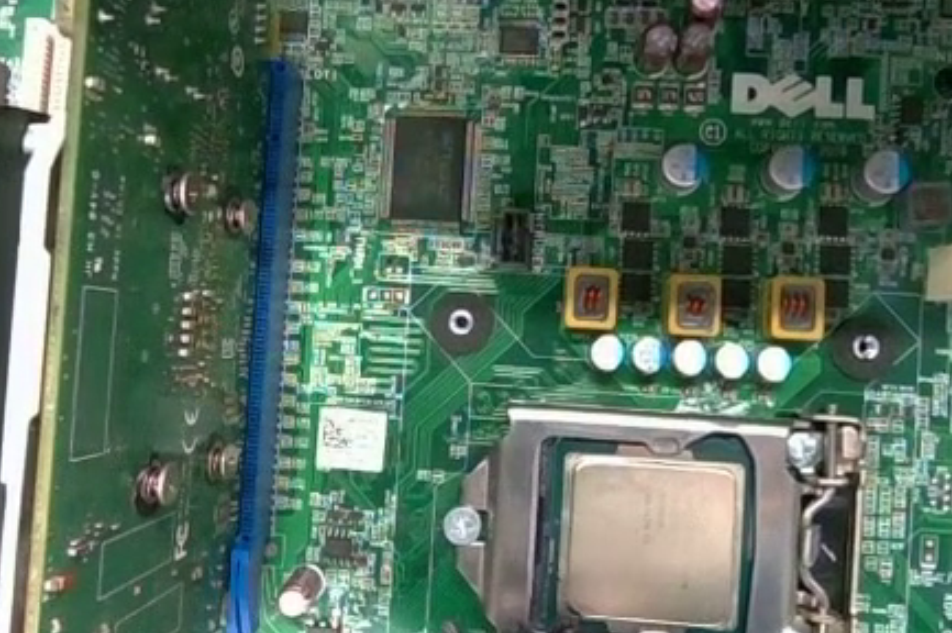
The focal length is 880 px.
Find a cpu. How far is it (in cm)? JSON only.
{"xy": [651, 543], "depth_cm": 15.7}
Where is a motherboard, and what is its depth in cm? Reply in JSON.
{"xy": [810, 78], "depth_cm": 16.3}
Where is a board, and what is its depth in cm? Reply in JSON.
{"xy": [829, 36], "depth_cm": 16.3}
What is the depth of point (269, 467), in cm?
16.5
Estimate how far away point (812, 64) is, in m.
0.163
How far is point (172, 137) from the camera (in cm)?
12.1
